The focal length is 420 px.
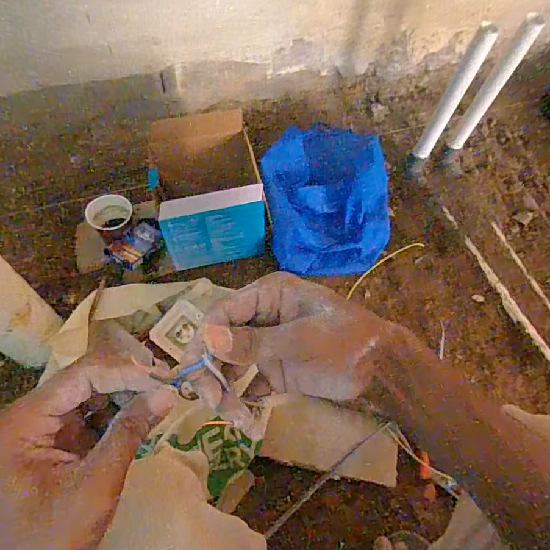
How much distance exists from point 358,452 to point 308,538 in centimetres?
14.7

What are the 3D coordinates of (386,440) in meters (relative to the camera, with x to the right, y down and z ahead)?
(0.171, 0.252, 0.637)

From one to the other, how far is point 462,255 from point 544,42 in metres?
0.637

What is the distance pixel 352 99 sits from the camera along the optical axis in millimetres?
981

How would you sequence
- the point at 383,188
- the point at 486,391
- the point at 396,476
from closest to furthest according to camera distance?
the point at 396,476, the point at 486,391, the point at 383,188

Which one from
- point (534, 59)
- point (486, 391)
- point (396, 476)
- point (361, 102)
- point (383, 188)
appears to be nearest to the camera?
point (396, 476)

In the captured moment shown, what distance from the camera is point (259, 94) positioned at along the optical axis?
0.909 meters

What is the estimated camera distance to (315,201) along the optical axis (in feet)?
2.661

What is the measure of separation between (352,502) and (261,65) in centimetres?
82.0

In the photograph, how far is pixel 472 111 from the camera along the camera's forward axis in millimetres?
816

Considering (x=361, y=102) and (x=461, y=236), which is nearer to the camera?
(x=461, y=236)

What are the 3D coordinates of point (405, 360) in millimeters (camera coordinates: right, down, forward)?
(229, 149, 731)

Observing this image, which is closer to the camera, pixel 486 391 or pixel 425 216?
pixel 486 391

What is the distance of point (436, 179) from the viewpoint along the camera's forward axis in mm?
931

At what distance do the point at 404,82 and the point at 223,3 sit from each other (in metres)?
0.465

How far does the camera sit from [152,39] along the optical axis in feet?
2.522

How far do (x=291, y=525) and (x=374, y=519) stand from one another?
12.6 cm

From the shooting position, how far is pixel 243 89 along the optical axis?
886 millimetres

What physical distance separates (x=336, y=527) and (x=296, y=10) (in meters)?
0.895

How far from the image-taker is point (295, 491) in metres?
0.647

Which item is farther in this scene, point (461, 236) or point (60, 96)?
point (461, 236)

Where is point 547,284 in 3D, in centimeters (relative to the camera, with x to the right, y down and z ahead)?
(55.9, 1.9, 85.8)

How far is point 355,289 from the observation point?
805 millimetres
